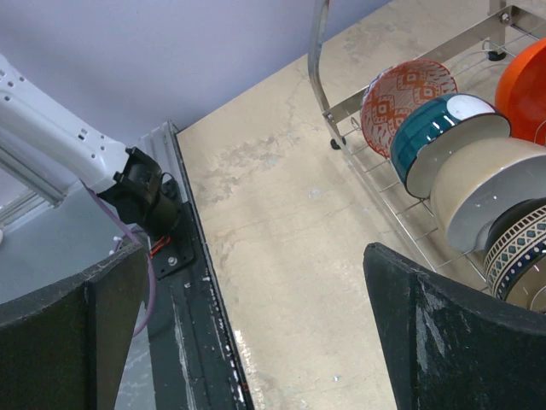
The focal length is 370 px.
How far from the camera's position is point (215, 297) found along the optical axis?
1.660 ft

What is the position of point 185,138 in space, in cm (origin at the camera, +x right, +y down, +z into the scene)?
(-18.2, -13.7, 76.5)

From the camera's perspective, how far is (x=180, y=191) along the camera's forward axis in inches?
25.96

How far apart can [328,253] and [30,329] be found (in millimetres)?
427

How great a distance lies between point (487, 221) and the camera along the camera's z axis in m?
0.328

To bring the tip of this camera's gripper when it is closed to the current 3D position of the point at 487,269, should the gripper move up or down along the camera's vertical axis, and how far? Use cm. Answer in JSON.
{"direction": "down", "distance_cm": 3.3}

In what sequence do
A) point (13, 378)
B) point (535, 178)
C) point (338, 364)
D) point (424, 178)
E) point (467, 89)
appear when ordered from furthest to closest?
point (467, 89) → point (338, 364) → point (424, 178) → point (535, 178) → point (13, 378)

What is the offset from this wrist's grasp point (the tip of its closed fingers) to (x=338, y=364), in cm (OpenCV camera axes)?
(7.7, 15.3, 24.7)

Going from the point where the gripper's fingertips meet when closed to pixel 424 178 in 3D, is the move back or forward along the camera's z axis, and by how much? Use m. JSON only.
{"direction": "forward", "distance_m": 0.217}

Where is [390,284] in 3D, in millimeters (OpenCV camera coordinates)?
(38, 26, 122)

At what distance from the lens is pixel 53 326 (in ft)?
0.259

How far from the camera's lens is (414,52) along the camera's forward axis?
635mm

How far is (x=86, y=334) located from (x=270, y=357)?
368 mm

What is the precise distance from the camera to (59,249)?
708mm

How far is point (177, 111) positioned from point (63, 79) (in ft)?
0.733

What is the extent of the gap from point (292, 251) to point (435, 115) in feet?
0.804

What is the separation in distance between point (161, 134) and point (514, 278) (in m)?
0.699

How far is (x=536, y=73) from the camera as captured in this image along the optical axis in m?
0.363

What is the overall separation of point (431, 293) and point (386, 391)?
32.2 centimetres

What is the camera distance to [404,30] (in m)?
0.677

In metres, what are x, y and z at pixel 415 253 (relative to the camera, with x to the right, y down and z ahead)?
(0.165, 0.056, 0.434)

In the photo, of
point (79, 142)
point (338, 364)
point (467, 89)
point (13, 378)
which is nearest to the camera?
point (13, 378)

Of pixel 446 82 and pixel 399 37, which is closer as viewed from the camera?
pixel 446 82

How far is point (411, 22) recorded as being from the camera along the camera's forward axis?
68.1cm

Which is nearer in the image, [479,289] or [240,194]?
[479,289]

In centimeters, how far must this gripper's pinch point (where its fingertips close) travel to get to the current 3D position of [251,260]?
37.7
